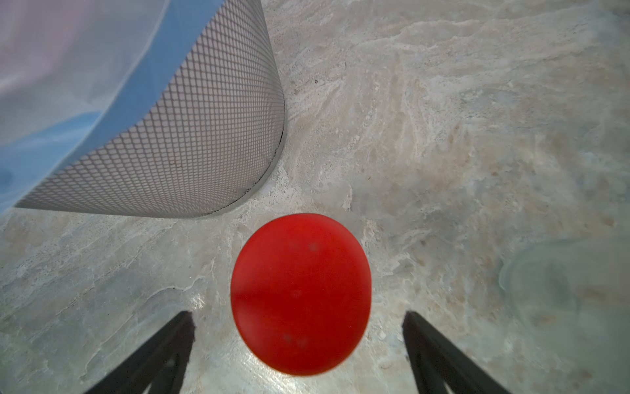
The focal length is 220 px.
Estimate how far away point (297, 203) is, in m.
0.241
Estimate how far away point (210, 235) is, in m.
0.249
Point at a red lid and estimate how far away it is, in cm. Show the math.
Pixel: (300, 292)
Edges: (230, 294), (370, 294)
Span in the image = 370 - 230 = 140 px
Physical span: about 6.4 cm
Distance from the camera = focal length * physical span / span in the image = 220 * 6.4 / 140 = 10.1 cm
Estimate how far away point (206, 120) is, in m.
0.128
